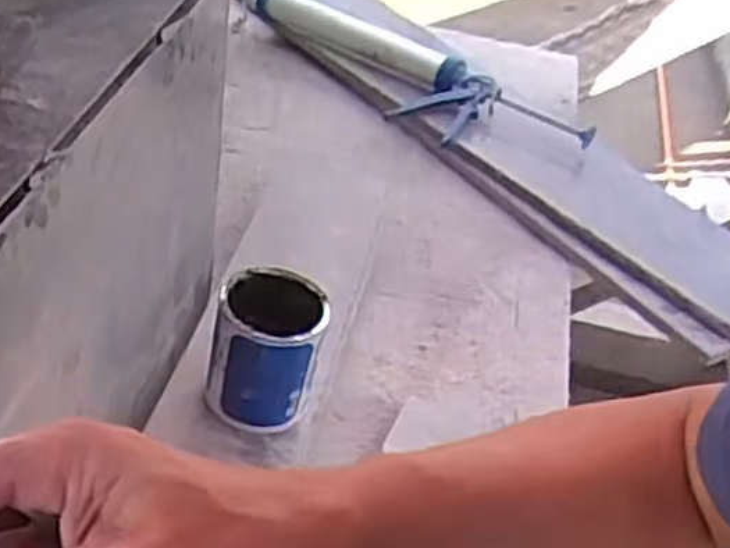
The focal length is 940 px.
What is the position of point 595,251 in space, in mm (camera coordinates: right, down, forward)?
(328, -30, 1399)

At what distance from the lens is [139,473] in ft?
0.962

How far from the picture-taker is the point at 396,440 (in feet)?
3.258

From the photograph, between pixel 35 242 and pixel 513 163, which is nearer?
pixel 35 242

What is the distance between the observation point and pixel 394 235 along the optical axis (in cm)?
133.2

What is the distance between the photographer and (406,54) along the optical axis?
5.739 ft

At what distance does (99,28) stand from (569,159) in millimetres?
983

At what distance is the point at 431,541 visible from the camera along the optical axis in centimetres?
37.4

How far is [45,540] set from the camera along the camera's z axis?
12.02 inches

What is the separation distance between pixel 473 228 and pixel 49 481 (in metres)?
1.160

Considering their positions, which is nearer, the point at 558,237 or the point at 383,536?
the point at 383,536

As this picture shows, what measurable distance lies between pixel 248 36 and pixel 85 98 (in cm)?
126.6

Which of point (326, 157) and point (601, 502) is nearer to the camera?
point (601, 502)

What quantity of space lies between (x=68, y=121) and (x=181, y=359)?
387mm

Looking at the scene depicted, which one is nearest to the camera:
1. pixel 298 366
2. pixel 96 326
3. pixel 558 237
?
pixel 96 326

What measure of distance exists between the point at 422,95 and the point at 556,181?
28.4 cm

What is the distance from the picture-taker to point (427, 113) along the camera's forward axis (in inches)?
63.27

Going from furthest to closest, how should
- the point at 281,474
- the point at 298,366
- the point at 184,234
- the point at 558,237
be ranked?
the point at 558,237 > the point at 184,234 > the point at 298,366 > the point at 281,474

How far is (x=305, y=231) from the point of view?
3.729 ft

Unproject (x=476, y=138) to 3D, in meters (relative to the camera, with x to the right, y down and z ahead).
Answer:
(0.177, -0.219, 1.587)

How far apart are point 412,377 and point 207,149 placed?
367mm

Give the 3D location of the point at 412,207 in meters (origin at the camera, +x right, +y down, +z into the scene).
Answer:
(0.065, -0.094, 1.391)

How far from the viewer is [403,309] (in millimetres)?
1217
